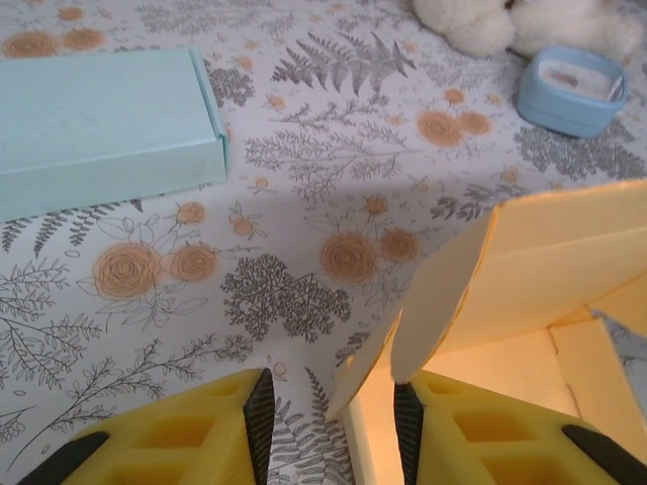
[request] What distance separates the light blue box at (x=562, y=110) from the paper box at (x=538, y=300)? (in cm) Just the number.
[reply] 27.2
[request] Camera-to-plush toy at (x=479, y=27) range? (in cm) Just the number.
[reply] 40.9
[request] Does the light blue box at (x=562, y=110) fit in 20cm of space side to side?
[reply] Yes.
